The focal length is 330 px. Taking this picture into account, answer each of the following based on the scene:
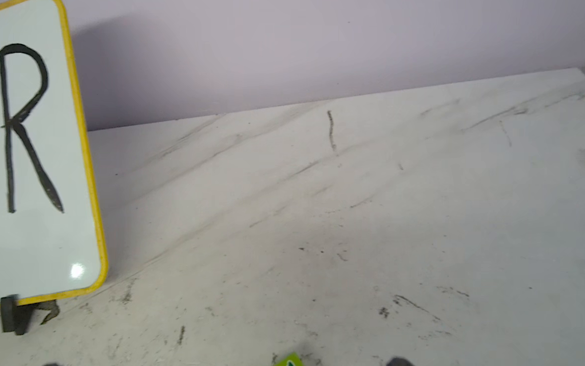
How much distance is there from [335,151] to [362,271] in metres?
0.146

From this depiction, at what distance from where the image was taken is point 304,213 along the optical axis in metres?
0.360

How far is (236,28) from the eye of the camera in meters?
0.426

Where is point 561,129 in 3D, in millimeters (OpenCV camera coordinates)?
(264, -50, 406)

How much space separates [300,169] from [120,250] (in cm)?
22.3

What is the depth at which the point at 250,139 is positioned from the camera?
439mm

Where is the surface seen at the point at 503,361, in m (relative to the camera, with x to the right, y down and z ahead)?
(0.143, 0.118, 0.271)

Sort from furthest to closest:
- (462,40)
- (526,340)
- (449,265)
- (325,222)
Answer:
(462,40) > (325,222) > (449,265) > (526,340)

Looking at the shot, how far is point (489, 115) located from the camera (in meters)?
0.428

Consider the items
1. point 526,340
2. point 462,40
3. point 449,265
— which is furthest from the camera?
point 462,40

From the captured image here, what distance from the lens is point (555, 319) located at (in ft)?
0.945

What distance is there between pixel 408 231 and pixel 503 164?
0.397 ft

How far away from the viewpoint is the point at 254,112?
47.5cm

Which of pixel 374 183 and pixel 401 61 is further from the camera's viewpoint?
pixel 401 61

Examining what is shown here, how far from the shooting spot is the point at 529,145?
15.59 inches

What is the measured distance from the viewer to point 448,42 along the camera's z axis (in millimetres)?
462

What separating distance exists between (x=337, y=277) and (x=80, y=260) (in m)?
0.239

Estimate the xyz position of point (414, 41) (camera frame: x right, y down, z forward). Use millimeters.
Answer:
(143, -162, 458)

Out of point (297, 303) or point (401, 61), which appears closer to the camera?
point (297, 303)

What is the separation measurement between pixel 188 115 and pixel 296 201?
0.243m

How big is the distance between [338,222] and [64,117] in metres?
0.286

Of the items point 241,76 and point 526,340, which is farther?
point 241,76

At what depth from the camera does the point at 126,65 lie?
44.3 centimetres
